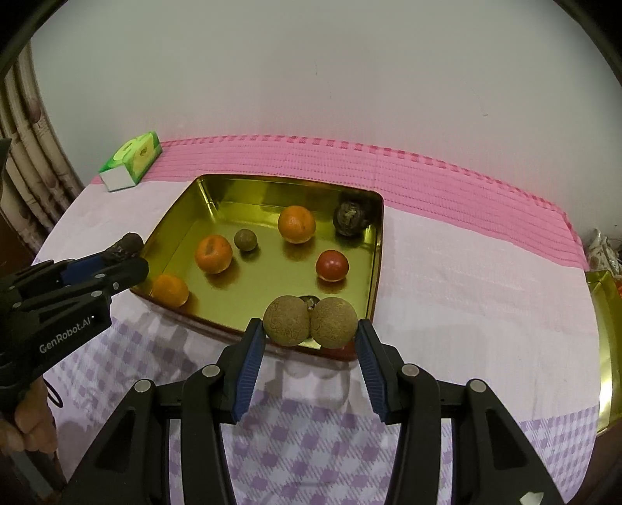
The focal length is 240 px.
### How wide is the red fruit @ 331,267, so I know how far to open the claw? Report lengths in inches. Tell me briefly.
It's about 1.2 inches across.

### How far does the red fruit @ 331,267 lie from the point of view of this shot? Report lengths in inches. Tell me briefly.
Roughly 8.7 inches.

